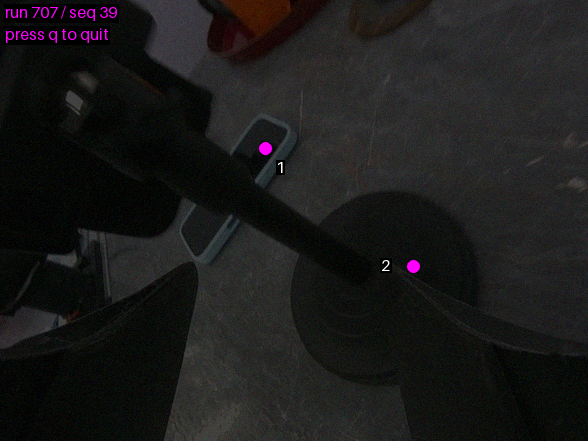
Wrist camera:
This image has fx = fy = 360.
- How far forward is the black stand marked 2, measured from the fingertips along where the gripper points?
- The approach depth from the fingertips to the black stand marked 2 is about 0.8 inches.
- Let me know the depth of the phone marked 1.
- In this image, the depth of the phone marked 1 is roughly 13.1 inches.
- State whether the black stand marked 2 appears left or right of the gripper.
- Horizontally, the black stand marked 2 is offset from the gripper to the right.
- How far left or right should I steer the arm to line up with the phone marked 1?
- With respect to the gripper tips, the lateral displacement of the phone marked 1 is 0.9 inches to the left.
